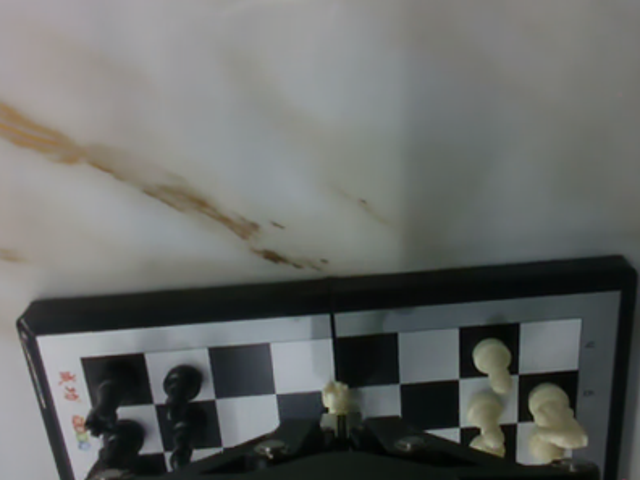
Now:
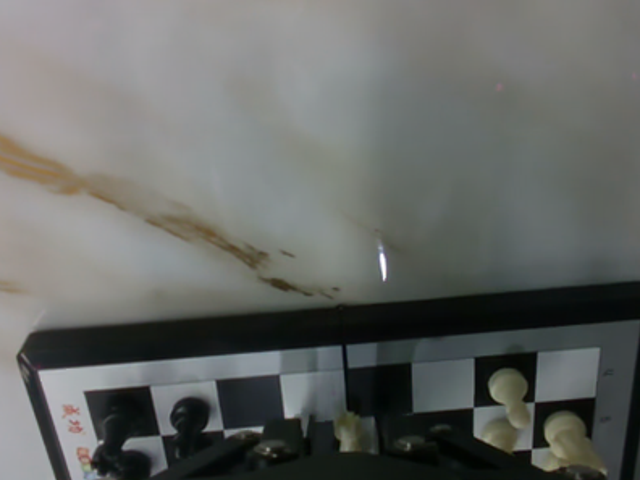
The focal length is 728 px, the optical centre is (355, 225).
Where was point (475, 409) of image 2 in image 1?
[461, 381]
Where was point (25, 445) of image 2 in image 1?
[22, 416]
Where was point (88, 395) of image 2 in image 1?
[84, 361]
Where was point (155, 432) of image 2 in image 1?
[149, 400]
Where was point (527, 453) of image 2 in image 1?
[513, 427]
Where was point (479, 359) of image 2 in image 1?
[463, 329]
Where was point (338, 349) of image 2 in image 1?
[326, 319]
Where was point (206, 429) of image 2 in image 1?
[197, 397]
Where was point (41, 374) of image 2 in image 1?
[39, 340]
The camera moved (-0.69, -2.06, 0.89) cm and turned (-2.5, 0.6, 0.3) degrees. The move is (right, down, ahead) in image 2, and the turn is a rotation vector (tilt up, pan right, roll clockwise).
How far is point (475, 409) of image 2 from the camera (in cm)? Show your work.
In image 1: (461, 381)
Lens distortion: small
With the camera's turn undone = (461, 381) rotated by (2.5, -0.6, -0.3) degrees = (453, 347)
Parallax in y = 347 − 409 = -62 px
Pixels from centre = 347 − 225 = 122 px
Depth = (focal length × move down − pixels from centre × move ahead) ÷ parallax = (728 × (-2.06) − 122 × 0.89) ÷ (-62) = (-1499.68 − 108.58) ÷ (-62) = -1608.26 ÷ (-62) = 25.9 cm
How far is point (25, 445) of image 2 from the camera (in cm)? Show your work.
In image 1: (22, 416)
Lens distortion: small
With the camera's turn undone = (22, 416) rotated by (2.5, -0.6, -0.3) degrees = (17, 385)
Parallax in y = 385 − 445 = -60 px
Pixels from centre = 385 − 225 = 160 px
Depth = (focal length × move down − pixels from centre × move ahead) ÷ parallax = (728 × (-2.06) − 160 × 0.89) ÷ (-60) = (-1499.68 − 142.4) ÷ (-60) = -1642.08 ÷ (-60) = 27.4 cm
